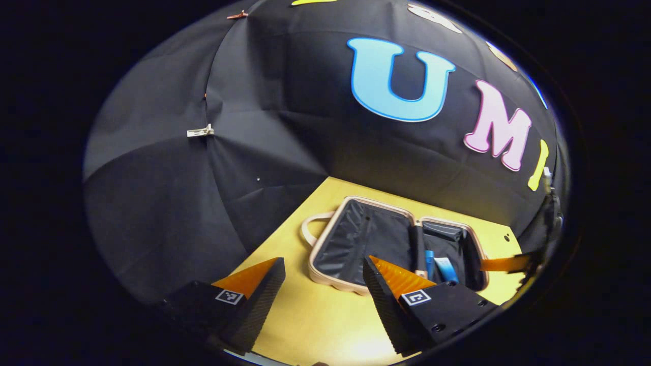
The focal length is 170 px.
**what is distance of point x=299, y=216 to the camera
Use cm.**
49.6 cm

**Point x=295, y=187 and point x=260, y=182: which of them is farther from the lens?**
point x=295, y=187

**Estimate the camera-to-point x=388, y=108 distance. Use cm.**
41.8 cm

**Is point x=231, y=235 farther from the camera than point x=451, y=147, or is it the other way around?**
point x=231, y=235

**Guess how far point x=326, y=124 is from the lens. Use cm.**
54.1 cm

